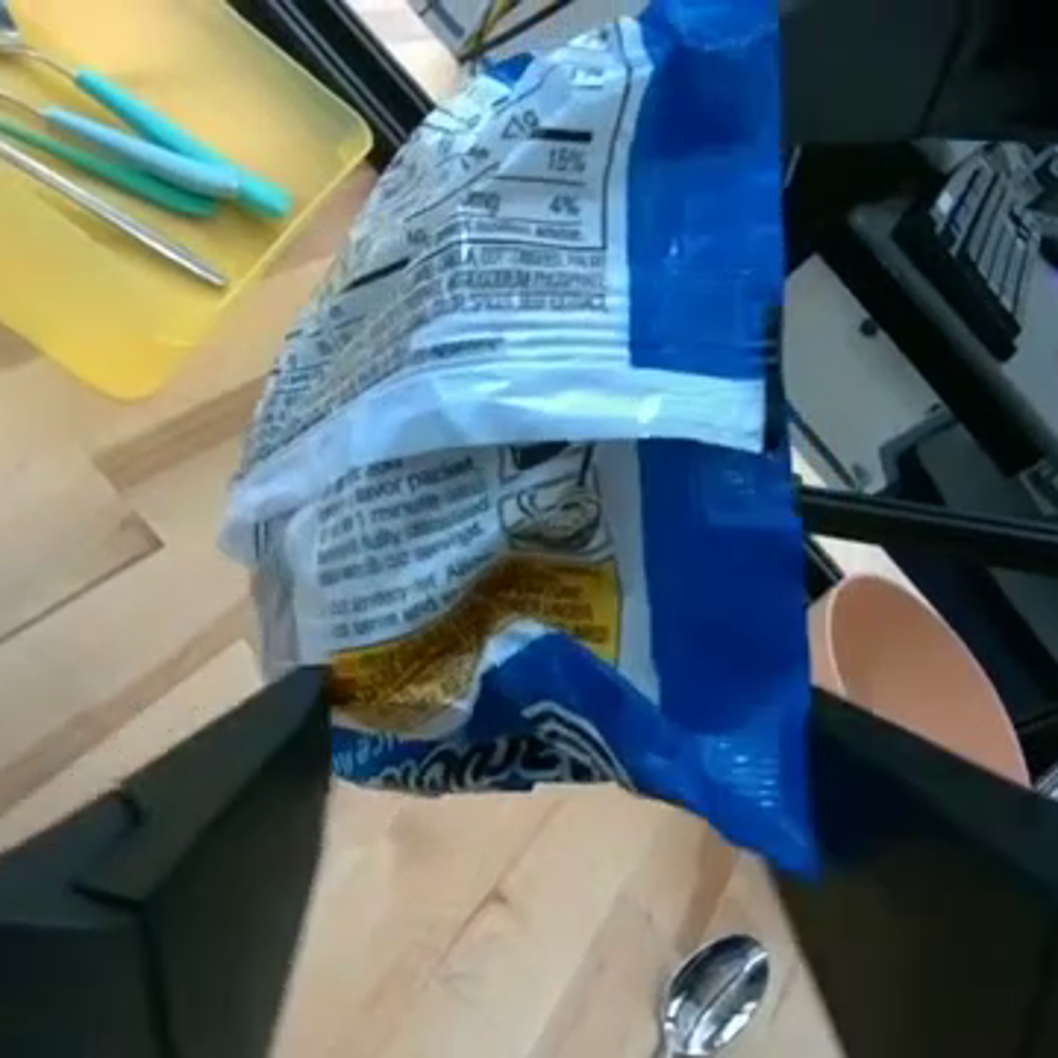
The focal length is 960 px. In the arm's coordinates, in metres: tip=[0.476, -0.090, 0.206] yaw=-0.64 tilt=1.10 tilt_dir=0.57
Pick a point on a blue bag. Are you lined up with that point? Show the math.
Blue bag: at (527, 504)
Where the gripper would land if lowered vertically: (545, 703)
Error right in the image: about -0.019 m
Error up in the image: about 0.007 m
Image right, in the arm's axes = (cos(yaw), sin(yaw)) = (cos(-0.64), sin(-0.64)) = (0.802, -0.597)
Image up, in the arm's axes = (-sin(yaw), cos(yaw)) = (0.597, 0.802)
Move = error right * image right + error up * image up = -0.019 * (0.802, -0.597) + 0.007 * (0.597, 0.802) = (-0.011, 0.017) m
Goal = tip + move = (0.476, -0.090) + (-0.011, 0.017) = (0.465, -0.073) m
Length of the move = sqrt((-0.011)^2 + 0.017^2) = 0.02025 m
Lined up (within 0.02 m)? 0.02025 >= 0.02, so no
